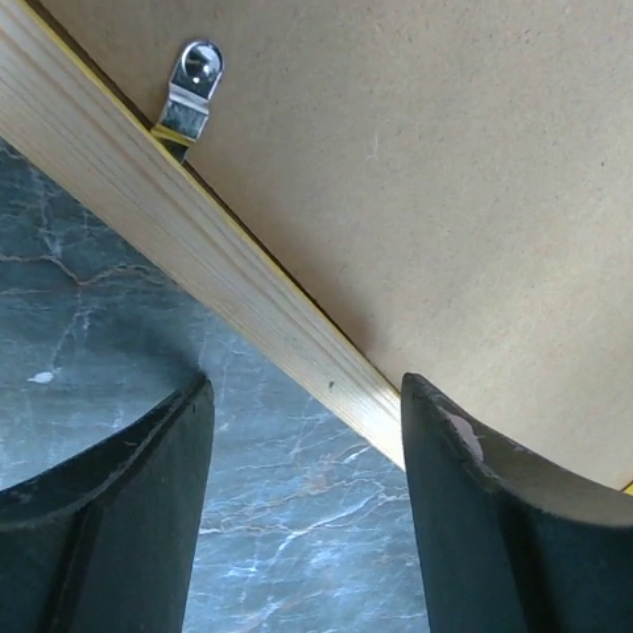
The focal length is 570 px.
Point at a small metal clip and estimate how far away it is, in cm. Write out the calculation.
Pixel: (198, 69)
Edge pixels: (170, 151), (209, 41)
Span in the image = √((209 - 170)² + (151 - 41)²) = 117 px
True span ≈ 2.1 cm
Distance from the camera = focal length · true span / span in the image = 570 · 2.1 / 117 = 10.2 cm
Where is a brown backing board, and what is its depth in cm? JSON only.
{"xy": [545, 181], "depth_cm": 15.5}
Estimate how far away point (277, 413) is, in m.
0.170
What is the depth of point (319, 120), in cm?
11.7
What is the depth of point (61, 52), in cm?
8.8
